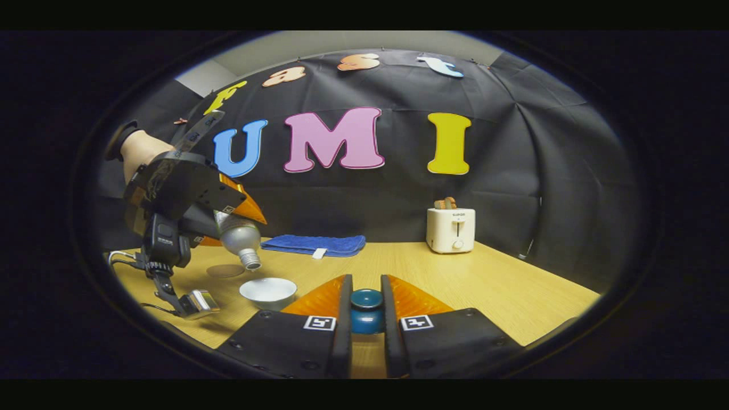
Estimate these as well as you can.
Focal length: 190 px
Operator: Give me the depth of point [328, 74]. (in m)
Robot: approximately 0.567 m
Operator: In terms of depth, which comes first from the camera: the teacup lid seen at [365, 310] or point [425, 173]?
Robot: the teacup lid seen at [365, 310]
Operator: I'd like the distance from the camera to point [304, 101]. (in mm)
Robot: approximately 583 mm
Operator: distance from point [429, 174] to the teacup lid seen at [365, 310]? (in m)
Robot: approximately 0.592 m
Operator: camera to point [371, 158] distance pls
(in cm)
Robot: approximately 60.6 cm
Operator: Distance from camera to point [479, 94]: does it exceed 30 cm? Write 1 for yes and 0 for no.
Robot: 1
